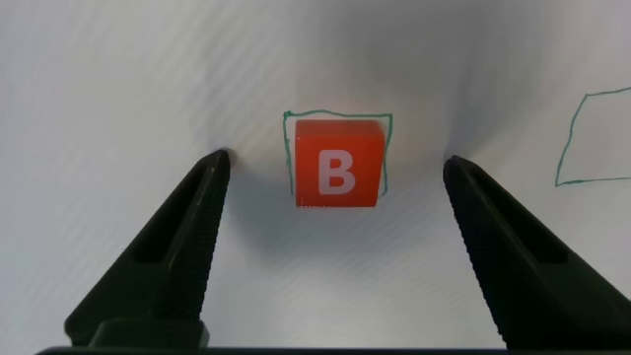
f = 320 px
What distance separates the spot at (558, 138) from the camera (cm)? Digits only.
12.2
From this vantage point, how far off is the spot at (218, 336) (cm)? Digits only.
17.9
Is the green-drawn square at (287, 148) more in the foreground than the spot at (295, 239)?
Yes
How far does the spot at (343, 321) lie from the point of view of this shot (cm)? Digits only.
17.6
Given 20 centimetres, is the spot at (165, 48) nearer the camera than that?
Yes
Of the spot at (512, 233) and the spot at (445, 243), which has the smaller depth?
spot at (512, 233)
